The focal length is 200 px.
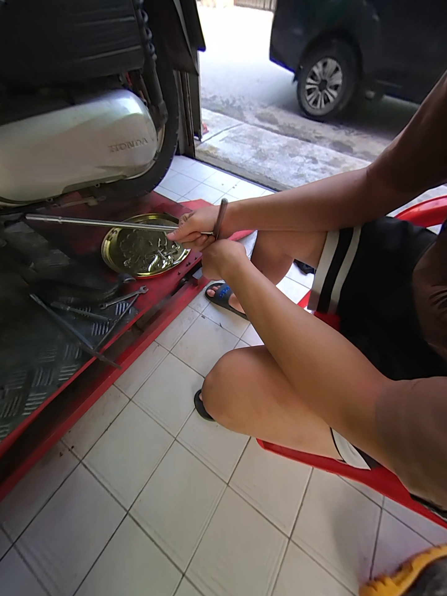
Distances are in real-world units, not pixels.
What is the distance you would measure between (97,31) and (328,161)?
6.308ft

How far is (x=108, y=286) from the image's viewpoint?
1.633 ft

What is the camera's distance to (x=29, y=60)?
256 millimetres

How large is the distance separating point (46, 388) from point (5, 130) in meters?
0.443

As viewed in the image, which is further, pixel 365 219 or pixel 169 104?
pixel 169 104

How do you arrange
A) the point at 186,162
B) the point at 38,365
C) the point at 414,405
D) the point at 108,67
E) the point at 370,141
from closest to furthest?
the point at 414,405 < the point at 108,67 < the point at 38,365 < the point at 186,162 < the point at 370,141

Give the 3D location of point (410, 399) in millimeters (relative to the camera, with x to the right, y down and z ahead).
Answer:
(136, 74, 146)

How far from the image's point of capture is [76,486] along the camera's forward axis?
57.9cm

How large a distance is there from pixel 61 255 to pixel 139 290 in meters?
0.286

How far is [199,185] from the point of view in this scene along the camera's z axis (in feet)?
4.344

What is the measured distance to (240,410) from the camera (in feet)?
0.757

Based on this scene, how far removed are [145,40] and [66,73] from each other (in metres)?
0.223

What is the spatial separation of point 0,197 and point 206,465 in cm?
79.2

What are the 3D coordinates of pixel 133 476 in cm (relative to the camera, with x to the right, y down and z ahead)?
(-26.6, 52.9, 59.2)

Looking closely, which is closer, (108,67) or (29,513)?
(108,67)

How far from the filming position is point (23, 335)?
18.23 inches

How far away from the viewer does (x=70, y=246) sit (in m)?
0.628

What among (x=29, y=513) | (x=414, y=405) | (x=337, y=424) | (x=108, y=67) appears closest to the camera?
(x=414, y=405)

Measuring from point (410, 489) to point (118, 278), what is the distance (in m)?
0.570

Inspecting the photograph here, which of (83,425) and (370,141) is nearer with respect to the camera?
(83,425)

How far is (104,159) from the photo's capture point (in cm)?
39.0

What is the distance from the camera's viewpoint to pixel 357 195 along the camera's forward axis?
320mm

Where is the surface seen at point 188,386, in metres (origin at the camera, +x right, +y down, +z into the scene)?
(-0.127, 0.320, 0.722)
